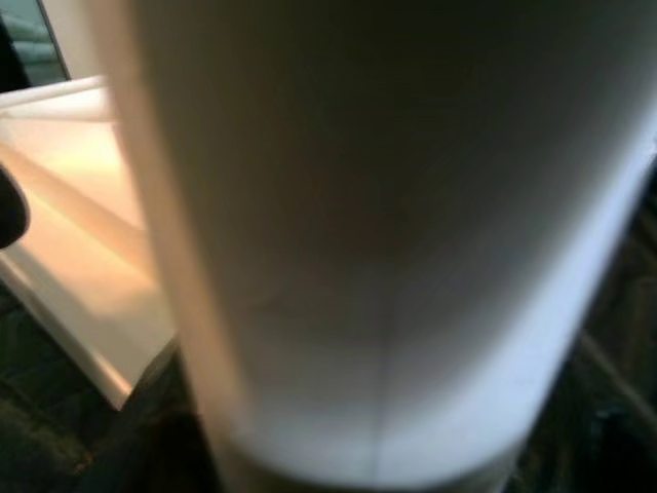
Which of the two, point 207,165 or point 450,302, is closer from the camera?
point 207,165

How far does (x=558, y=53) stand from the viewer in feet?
0.212

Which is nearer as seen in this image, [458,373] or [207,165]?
[207,165]

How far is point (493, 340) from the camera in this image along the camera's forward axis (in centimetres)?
6.5

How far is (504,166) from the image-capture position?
0.069 m

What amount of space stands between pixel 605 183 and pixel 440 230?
0.031 m

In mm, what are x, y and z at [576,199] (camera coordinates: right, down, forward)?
(41, -7, 69)

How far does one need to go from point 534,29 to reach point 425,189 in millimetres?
29

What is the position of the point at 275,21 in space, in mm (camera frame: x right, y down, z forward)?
(-7, -30, 56)

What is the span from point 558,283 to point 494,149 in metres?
0.026

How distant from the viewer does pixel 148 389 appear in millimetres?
64

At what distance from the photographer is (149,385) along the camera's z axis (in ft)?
0.212

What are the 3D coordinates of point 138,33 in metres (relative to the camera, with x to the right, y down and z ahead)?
(-0.019, -0.021, 0.042)

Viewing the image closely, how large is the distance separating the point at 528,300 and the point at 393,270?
25 mm

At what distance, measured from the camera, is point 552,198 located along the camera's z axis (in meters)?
0.070

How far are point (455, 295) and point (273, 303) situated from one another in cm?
2.8

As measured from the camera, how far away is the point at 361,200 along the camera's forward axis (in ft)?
0.180

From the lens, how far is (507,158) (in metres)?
0.069

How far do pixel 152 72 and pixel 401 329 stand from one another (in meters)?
0.046

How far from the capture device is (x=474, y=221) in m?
0.068

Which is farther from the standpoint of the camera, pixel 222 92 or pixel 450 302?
pixel 450 302
